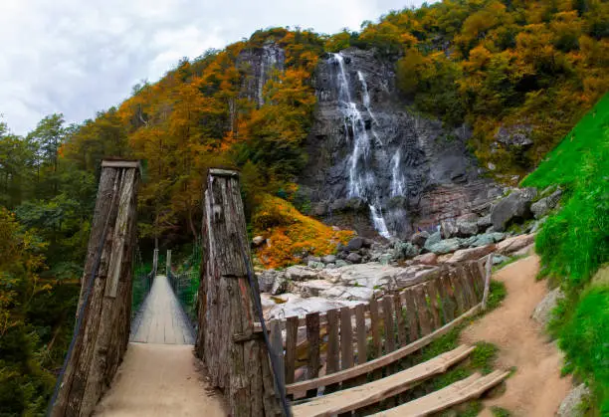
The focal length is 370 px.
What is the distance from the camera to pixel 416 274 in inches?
356

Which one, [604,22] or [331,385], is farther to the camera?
[604,22]

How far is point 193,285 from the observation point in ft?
23.3

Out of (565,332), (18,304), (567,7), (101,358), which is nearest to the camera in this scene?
(101,358)

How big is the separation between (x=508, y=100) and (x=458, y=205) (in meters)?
8.07

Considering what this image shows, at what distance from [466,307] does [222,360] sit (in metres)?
4.68

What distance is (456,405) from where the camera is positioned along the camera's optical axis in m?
3.86

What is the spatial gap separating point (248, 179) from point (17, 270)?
9.24 metres

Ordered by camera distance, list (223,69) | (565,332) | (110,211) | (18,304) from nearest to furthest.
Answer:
(110,211) → (565,332) → (18,304) → (223,69)

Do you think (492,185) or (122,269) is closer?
(122,269)

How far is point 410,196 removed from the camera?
20.0 m

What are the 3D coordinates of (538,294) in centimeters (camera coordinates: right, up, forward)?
(366, -134, 573)

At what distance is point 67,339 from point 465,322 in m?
14.1

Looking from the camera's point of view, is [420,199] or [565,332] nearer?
[565,332]

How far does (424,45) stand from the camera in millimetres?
31188

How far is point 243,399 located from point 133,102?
34141 millimetres

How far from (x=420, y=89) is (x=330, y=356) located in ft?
81.8

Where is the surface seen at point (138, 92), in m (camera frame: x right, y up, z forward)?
(-15.64, 10.99, 34.62)

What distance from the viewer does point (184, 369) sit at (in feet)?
9.94

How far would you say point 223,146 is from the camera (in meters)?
21.0

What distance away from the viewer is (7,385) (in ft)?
26.6

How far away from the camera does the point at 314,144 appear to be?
22.8 metres

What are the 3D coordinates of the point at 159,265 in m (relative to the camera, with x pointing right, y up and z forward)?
(-8.15, -3.19, 20.64)
